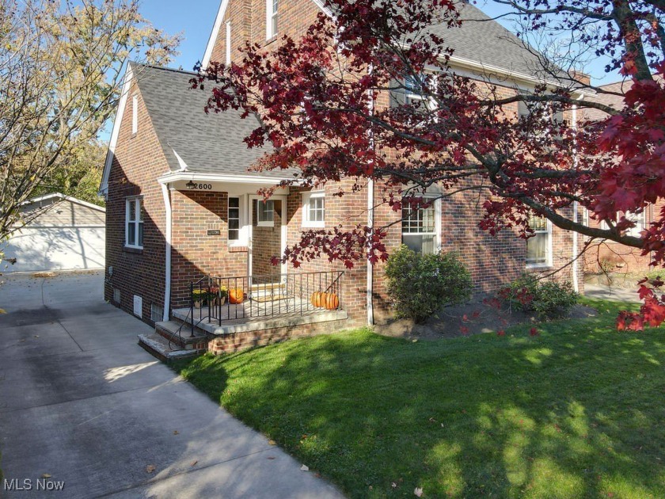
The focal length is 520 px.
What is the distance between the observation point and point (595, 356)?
839 cm

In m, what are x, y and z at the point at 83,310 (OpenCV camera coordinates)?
(-6.76, 1.64, 14.17)

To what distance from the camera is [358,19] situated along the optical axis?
468cm

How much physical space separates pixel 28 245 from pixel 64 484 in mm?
23728

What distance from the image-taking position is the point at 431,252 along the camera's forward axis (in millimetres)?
11664

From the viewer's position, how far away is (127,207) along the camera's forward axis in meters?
13.8

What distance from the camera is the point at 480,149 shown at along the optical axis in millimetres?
4355

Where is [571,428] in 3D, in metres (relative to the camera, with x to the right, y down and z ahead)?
(2.57, 1.92, 5.60)

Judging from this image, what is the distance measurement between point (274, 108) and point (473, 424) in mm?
3921

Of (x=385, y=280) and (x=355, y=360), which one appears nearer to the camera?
(x=355, y=360)

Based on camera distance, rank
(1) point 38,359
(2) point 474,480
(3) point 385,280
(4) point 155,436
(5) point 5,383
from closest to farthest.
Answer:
(2) point 474,480
(4) point 155,436
(5) point 5,383
(1) point 38,359
(3) point 385,280

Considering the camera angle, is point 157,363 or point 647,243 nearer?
point 647,243

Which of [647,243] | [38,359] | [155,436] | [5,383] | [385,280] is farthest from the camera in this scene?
[385,280]

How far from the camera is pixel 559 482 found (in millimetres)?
4527

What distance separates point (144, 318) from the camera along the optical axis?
12266mm

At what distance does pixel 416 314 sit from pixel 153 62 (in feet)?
20.7

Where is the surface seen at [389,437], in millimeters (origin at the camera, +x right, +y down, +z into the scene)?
(600, 1966, 5457)

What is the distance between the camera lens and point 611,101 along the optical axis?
20.0 meters

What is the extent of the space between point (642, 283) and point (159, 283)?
382 inches

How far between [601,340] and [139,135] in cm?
1098

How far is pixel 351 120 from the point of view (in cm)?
453

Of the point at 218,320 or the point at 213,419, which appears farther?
the point at 218,320

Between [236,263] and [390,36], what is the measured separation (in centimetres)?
753
